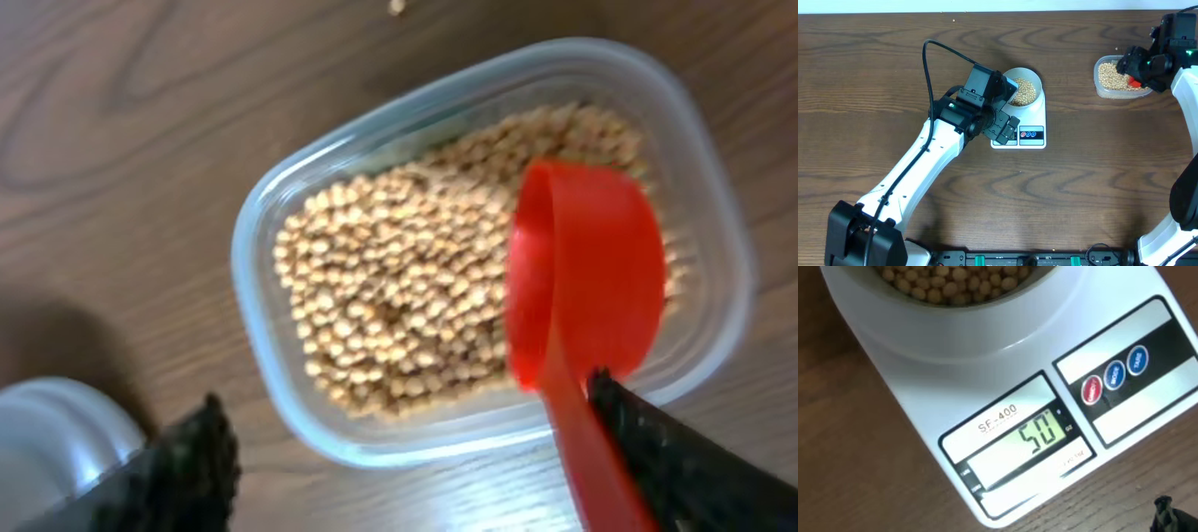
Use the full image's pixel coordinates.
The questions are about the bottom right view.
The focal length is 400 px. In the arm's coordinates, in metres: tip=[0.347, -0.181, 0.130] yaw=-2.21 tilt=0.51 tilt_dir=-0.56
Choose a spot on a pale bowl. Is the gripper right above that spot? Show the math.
Pale bowl: pixel (1058, 304)
Spot straight below the gripper: (969, 465)
Error right in the picture ≈ 0.043 m
Error up in the picture ≈ 0.081 m
Picture right, in the arm's axes = (cos(yaw), sin(yaw)) = (cos(-2.21), sin(-2.21)) = (-0.597, -0.803)
Picture up, in the arm's axes = (-sin(yaw), cos(yaw)) = (0.803, -0.597)
Move = error right × picture right + error up × picture up = 0.043 × (-0.597, -0.803) + 0.081 × (0.803, -0.597) = (0.039, -0.083) m
Target = tip + move = (0.347, -0.181) + (0.039, -0.083) = (0.386, -0.264) m
Distance to move = √(0.039² + (-0.083)²) = 0.092 m
Lined up (within 0.02 m)? 0.092 ≥ 0.02, so no
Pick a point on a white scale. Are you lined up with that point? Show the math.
White scale: pixel (1143, 414)
Spot straight below the gripper: (969, 465)
Error right in the picture ≈ 0.094 m
Error up in the picture ≈ 0.028 m
Picture right, in the arm's axes = (cos(yaw), sin(yaw)) = (cos(-2.21), sin(-2.21)) = (-0.597, -0.803)
Picture up, in the arm's axes = (-sin(yaw), cos(yaw)) = (0.803, -0.597)
Move = error right × picture right + error up × picture up = 0.094 × (-0.597, -0.803) + 0.028 × (0.803, -0.597) = (-0.034, -0.092) m
Target = tip + move = (0.347, -0.181) + (-0.034, -0.092) = (0.313, -0.273) m
Distance to move = √((-0.034)² + (-0.092)²) = 0.098 m
Lined up (within 0.02 m)? 0.098 ≥ 0.02, so no
